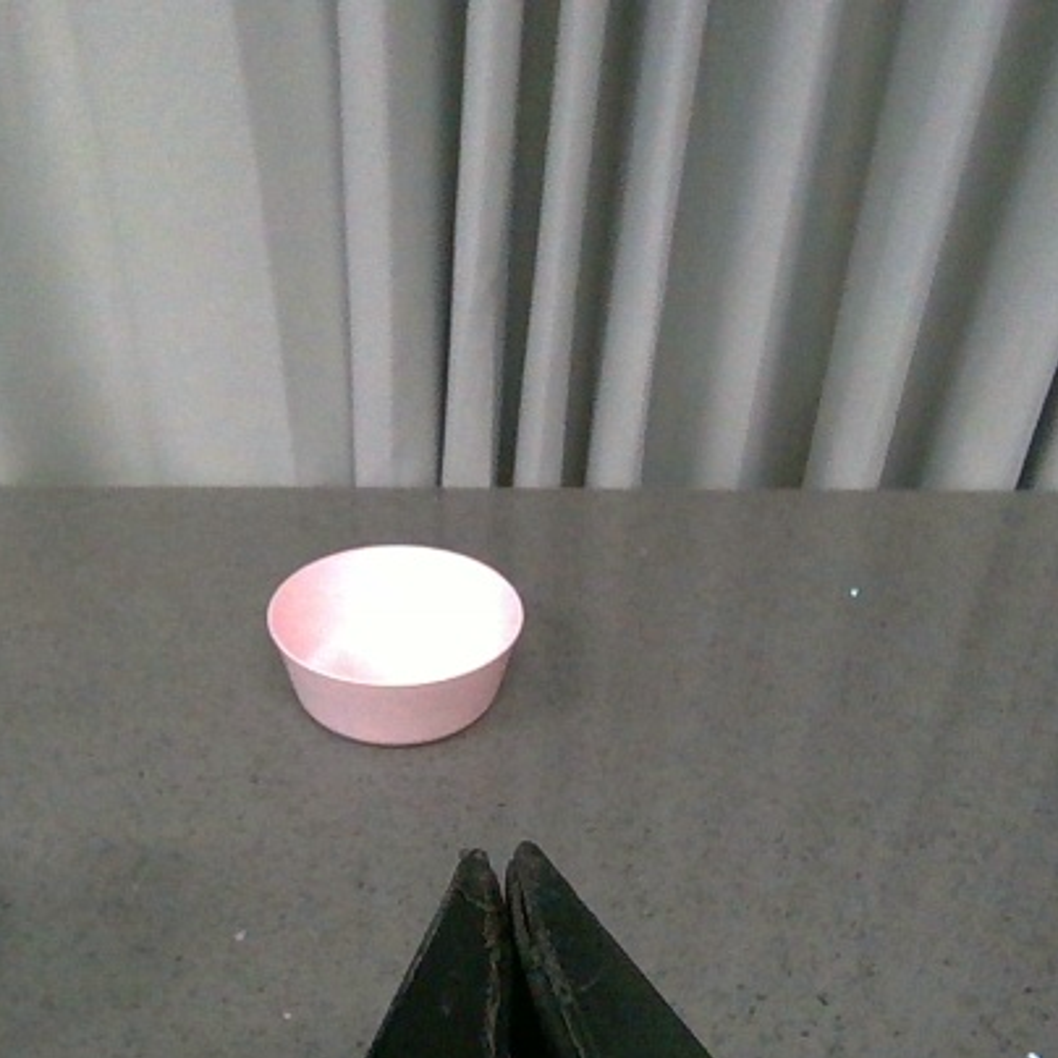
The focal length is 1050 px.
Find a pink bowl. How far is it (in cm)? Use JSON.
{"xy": [394, 635], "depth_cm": 54.6}
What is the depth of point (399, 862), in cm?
42.2
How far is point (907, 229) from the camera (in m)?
0.611
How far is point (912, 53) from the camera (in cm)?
57.2
